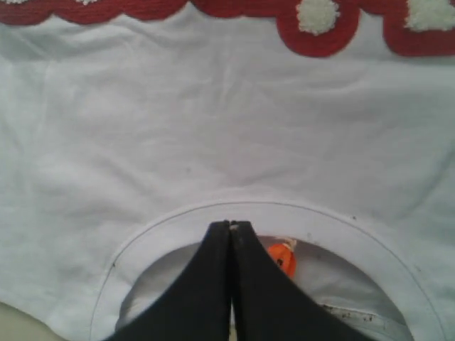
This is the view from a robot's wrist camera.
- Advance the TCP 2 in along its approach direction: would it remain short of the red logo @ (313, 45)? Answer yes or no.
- Yes
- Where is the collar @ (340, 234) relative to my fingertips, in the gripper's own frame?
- The hand-frame displacement from the fingertips to the collar @ (340, 234) is 2.3 in to the right, 1.2 in down and 2.2 in forward.
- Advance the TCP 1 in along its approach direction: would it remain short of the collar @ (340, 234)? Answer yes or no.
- Yes
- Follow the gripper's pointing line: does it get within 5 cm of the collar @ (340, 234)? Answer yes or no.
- No
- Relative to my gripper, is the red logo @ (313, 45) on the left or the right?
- From what I can see, right.
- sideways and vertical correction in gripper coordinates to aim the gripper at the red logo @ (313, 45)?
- Go 1.7 in to the right and 2.4 in up.
